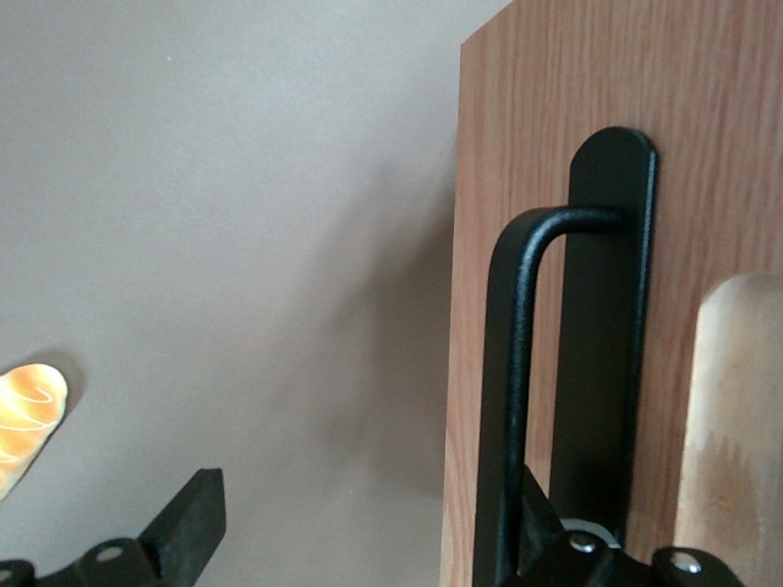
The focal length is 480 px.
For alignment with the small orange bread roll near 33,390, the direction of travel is left.
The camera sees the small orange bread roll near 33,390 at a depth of 289 millimeters.
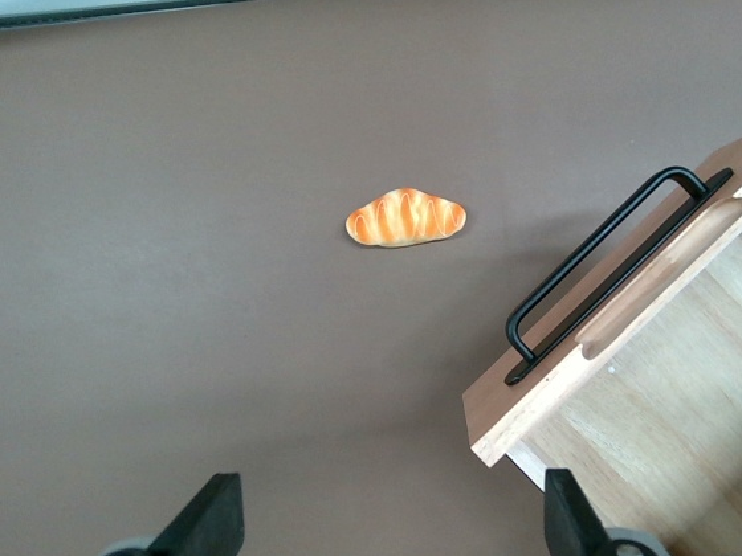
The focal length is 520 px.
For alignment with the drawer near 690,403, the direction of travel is right.
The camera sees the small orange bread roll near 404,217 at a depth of 565 millimeters.
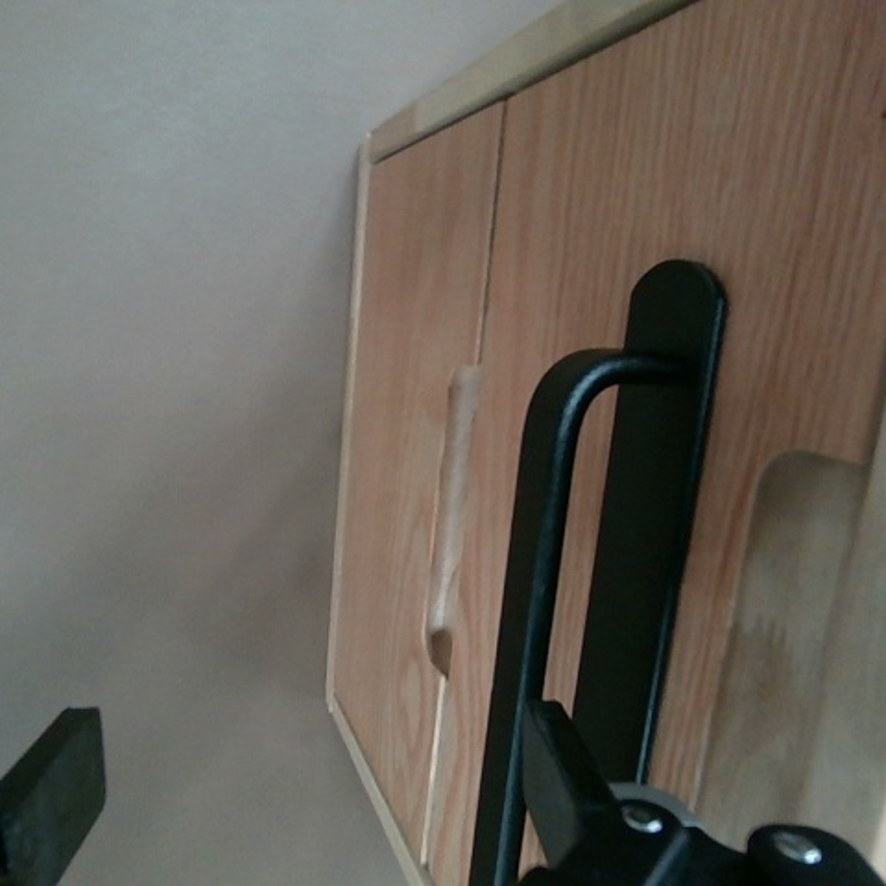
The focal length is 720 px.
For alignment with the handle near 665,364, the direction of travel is right.
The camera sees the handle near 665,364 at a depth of 158 millimeters.
